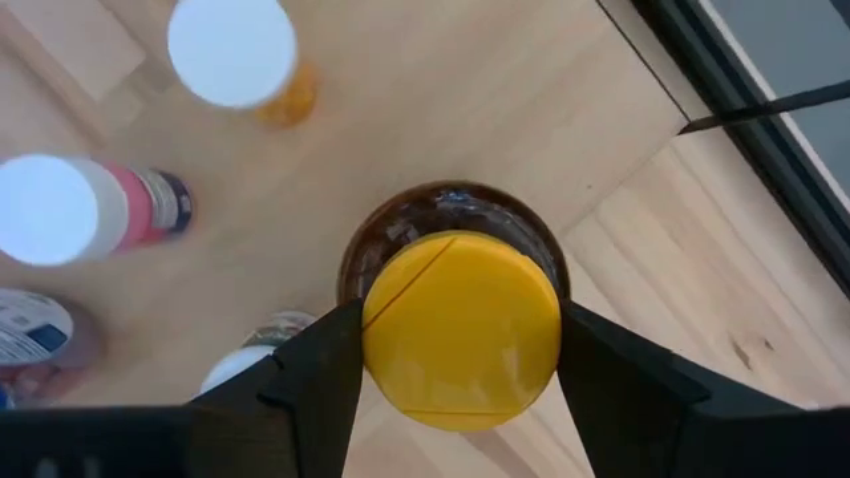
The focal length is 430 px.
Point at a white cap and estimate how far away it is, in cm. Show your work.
Pixel: (231, 35)
Opposite edges: (170, 54), (296, 54)
Apparent span = 296 − 170 = 126 px
Real span ≈ 4.5 cm
Distance from the camera = focal length × real span / apparent span = 430 × 4.5 / 126 = 15.4 cm
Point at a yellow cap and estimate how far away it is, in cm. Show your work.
Pixel: (461, 311)
Opposite edges: (461, 233), (461, 429)
Apparent span = 429 − 233 = 196 px
Real span ≈ 4.6 cm
Distance from the camera = focal length × real span / apparent span = 430 × 4.6 / 196 = 10.1 cm
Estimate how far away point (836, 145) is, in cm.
27.5
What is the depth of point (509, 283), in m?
0.096
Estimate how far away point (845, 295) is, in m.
0.304
